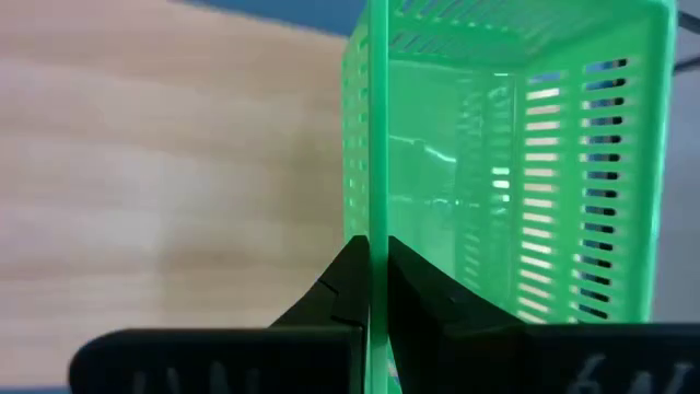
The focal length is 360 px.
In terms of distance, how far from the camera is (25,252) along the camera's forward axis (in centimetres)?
16.2

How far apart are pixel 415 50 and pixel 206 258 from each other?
145 millimetres

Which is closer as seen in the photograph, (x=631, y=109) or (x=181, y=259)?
(x=631, y=109)

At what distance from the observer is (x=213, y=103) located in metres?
0.185

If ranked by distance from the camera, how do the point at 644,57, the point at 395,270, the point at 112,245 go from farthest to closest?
the point at 112,245 → the point at 644,57 → the point at 395,270

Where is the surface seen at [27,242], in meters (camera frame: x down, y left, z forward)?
(0.021, 0.147, 0.162)

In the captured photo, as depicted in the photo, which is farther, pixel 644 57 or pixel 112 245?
pixel 112 245

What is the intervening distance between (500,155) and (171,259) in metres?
0.175

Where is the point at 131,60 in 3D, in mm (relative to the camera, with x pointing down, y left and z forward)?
(-67, 107, 175)

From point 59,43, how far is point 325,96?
12.9 centimetres

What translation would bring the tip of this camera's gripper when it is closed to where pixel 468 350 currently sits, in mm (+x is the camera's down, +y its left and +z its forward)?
(2, -6, -61)

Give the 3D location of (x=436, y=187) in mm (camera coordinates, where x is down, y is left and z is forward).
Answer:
(-4, -44, 179)

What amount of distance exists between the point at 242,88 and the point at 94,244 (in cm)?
10.5

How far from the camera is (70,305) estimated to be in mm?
166

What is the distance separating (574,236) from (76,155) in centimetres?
23.6

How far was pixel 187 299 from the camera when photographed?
0.179 m

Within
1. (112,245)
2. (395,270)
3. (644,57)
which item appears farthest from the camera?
(112,245)

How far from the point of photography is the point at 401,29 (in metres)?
0.147

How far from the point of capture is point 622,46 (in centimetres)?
14.2

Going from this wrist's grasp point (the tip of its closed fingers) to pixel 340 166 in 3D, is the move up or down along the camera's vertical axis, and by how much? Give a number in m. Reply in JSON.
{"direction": "up", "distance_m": 0.035}

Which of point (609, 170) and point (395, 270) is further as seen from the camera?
point (609, 170)

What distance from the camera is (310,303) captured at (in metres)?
0.066

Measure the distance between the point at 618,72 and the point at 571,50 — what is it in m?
0.024

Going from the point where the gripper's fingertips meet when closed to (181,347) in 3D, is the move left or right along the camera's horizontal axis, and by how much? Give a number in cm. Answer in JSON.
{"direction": "left", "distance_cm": 2.6}

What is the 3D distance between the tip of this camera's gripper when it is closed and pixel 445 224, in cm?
8.2

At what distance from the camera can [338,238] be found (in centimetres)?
20.2

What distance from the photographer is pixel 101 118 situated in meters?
0.171
